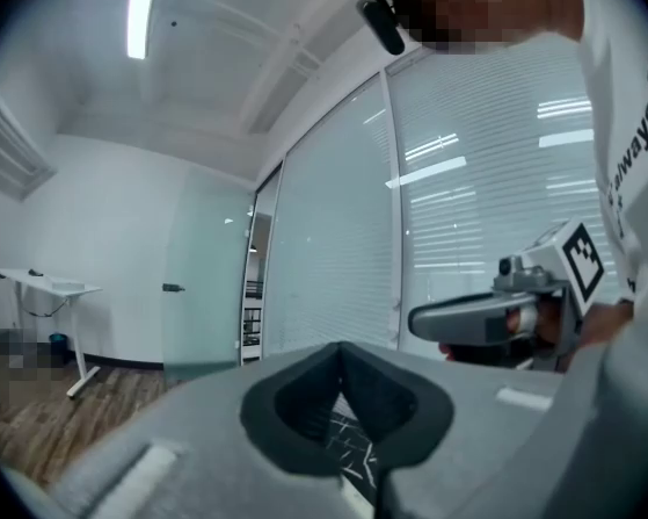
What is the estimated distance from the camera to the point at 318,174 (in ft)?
3.286

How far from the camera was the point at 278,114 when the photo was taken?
2110mm

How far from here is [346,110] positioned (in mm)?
892

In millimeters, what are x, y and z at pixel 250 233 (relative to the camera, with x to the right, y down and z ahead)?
(-946, -328, 2176)

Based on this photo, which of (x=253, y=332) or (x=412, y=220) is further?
(x=253, y=332)

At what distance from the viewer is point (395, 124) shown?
0.596 m

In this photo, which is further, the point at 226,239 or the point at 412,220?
the point at 226,239

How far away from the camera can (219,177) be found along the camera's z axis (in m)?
1.920

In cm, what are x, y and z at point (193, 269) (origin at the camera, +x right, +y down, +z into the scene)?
(-144.1, 11.8, 169.4)

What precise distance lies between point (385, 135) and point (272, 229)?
1074 mm

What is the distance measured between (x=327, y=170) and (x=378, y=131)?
0.355 m

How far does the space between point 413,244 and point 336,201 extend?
452 mm

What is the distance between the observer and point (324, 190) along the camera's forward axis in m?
0.928

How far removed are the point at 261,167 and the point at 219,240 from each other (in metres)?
1.176

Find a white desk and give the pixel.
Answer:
[48,287]

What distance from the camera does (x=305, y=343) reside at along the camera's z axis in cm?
85.6

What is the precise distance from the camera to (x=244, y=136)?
7.405 feet
